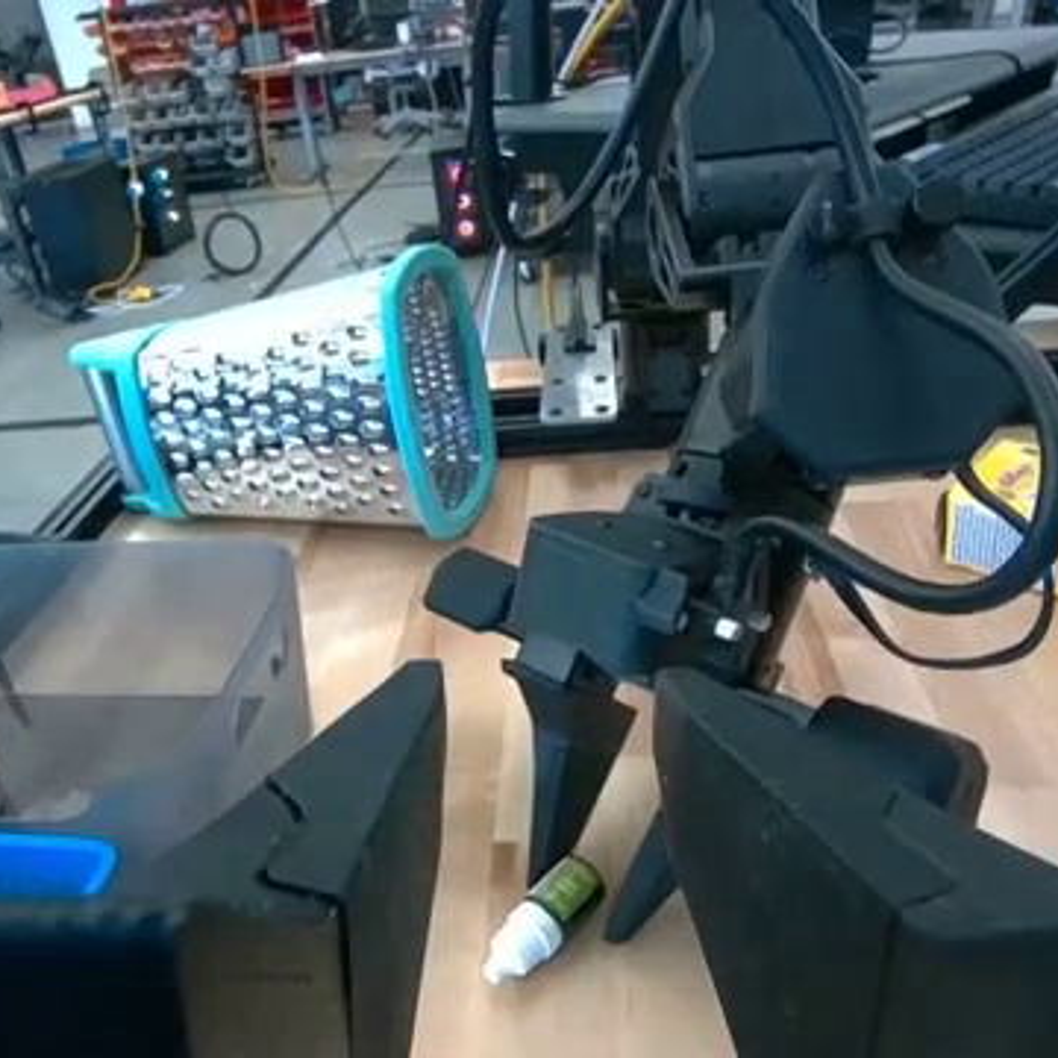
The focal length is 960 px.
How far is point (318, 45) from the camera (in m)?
5.00
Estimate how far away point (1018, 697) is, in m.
0.38
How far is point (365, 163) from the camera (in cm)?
521.4
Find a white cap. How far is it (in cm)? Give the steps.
Pixel: (524, 944)
Endpoints: (486, 980), (548, 917)
Apparent size = √((548 - 486)² + (980 - 917)²) = 88 px
Actual size ≈ 2.7 cm
Distance from the camera = focal length · actual size / apparent size = 960 · 2.7 / 88 = 29.5 cm
